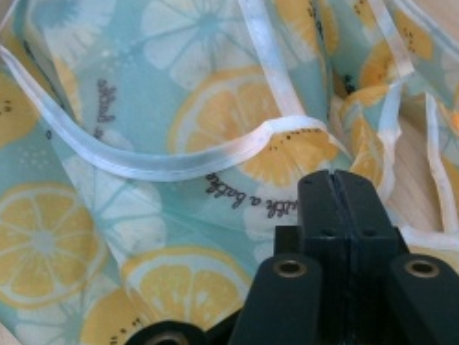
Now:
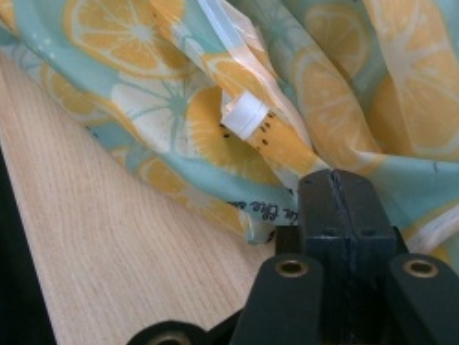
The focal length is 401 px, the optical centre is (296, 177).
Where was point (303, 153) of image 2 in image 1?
out of view
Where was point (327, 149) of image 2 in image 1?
out of view
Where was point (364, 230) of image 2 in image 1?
on the gripper
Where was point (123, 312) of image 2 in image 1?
out of view
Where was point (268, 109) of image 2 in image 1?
hidden
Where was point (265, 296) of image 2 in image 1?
on the gripper
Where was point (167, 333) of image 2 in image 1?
on the gripper
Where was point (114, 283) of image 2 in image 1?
out of view
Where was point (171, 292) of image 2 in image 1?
out of view
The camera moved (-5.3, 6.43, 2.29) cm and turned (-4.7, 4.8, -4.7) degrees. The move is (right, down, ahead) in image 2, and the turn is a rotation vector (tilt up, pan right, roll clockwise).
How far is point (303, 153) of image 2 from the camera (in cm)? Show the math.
Same point in image 1: out of view, so can't triangulate
Depth by eye ≈ 11.5 cm
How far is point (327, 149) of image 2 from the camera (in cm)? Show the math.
Same point in image 1: out of view, so can't triangulate
Depth by eye ≈ 12.3 cm
